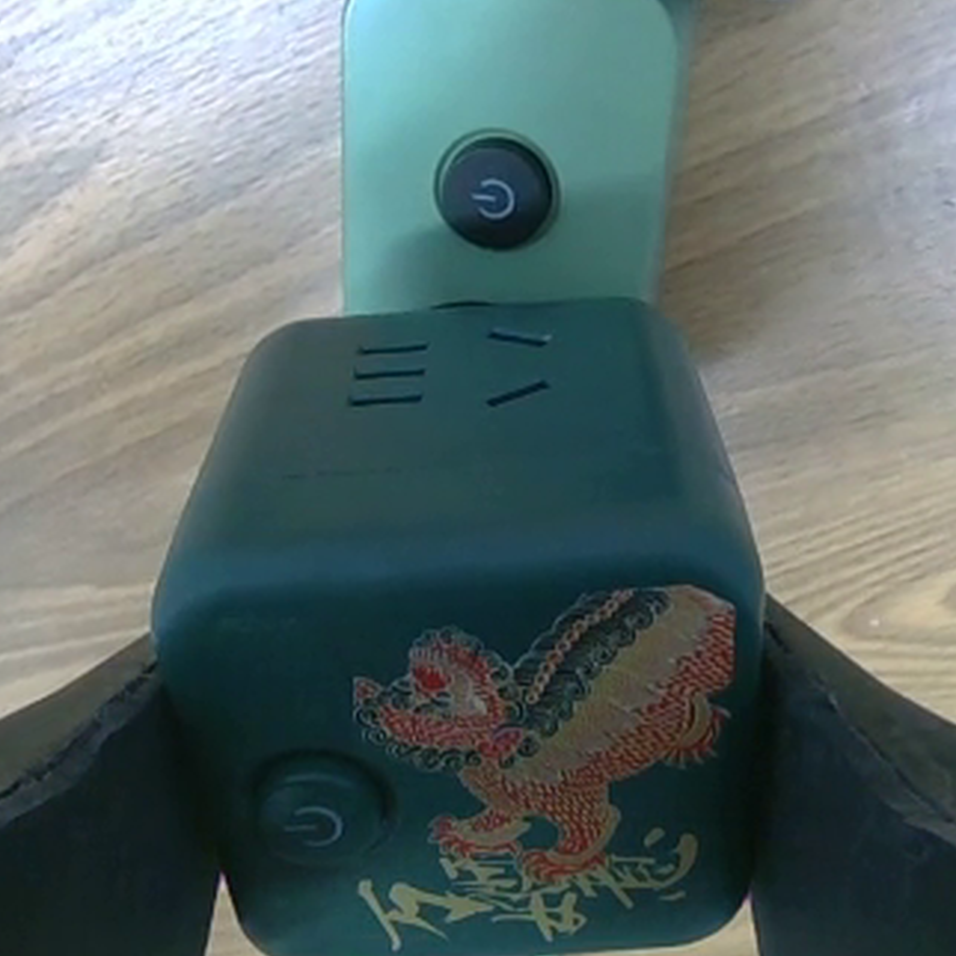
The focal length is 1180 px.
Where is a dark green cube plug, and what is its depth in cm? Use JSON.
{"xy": [458, 601], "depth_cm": 10.3}
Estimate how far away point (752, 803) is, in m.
0.125
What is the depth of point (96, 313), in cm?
21.9
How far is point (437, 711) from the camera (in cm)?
10.9
